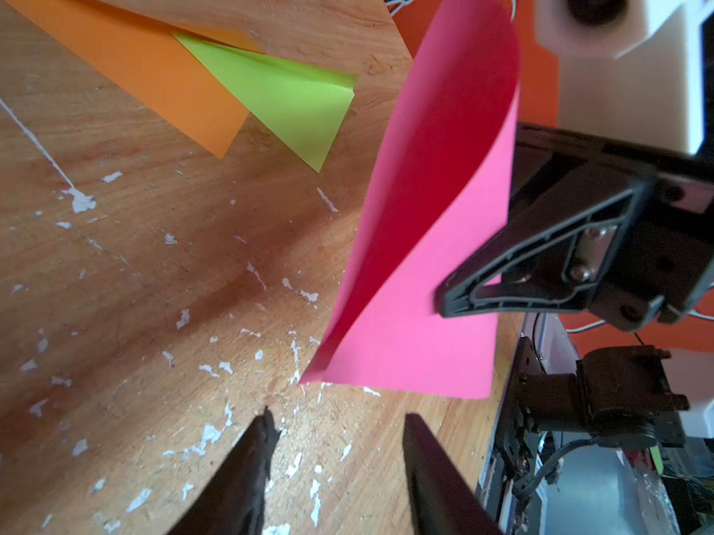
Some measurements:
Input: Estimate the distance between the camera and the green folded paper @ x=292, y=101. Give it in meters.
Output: 0.291 meters
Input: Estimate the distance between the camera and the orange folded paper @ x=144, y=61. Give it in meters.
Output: 0.206 meters
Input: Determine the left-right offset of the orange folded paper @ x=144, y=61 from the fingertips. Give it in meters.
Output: 0.130 meters to the left
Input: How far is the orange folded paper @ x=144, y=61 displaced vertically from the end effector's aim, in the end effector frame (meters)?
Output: 0.110 meters up
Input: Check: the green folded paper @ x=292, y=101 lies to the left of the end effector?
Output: yes
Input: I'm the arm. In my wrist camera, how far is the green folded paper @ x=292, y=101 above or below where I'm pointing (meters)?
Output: 0.086 meters up
